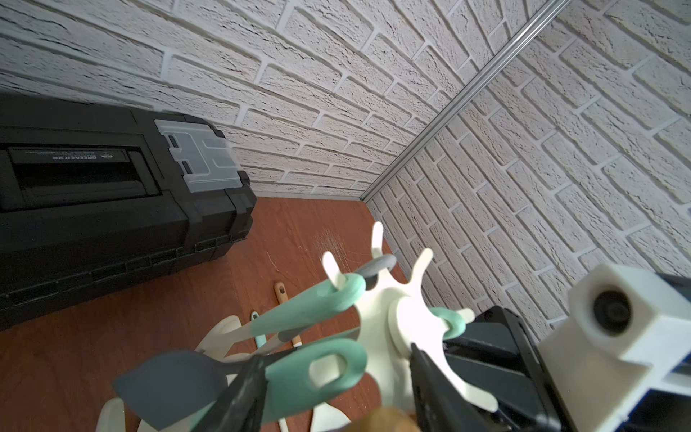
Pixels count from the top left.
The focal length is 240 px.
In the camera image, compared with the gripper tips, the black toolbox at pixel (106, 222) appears higher.
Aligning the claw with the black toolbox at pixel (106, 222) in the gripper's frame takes 0.253 m to the left and 0.030 m down.
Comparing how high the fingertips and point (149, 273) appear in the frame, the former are lower.
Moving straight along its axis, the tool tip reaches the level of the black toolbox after 0.173 m.
